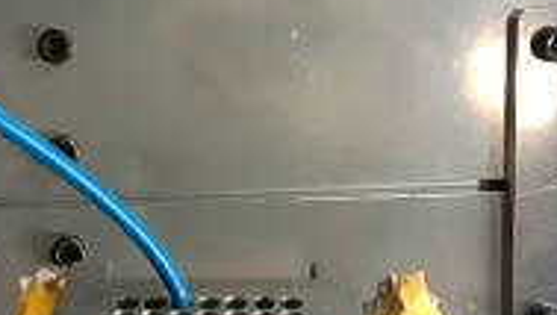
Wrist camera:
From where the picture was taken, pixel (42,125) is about 25 cm away.
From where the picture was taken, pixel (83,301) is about 12 cm away.
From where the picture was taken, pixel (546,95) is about 26 cm away.
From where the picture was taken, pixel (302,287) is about 12 cm away.
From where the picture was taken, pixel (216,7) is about 25 cm away.
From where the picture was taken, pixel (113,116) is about 25 cm away.
